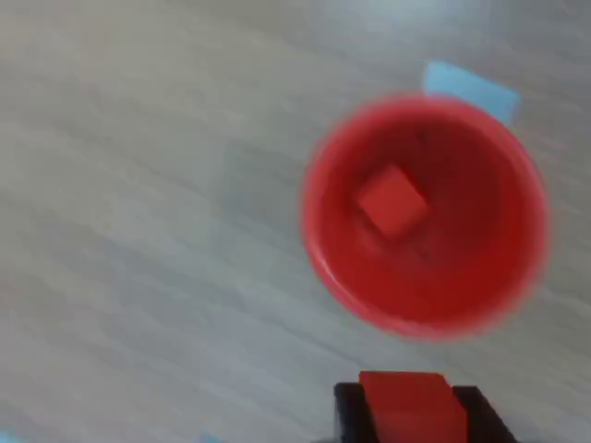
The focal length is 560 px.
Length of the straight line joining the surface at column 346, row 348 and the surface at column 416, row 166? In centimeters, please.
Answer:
Straight line: 11.1 centimeters.
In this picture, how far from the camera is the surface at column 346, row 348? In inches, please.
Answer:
Roughly 12.6 inches from the viewpoint.
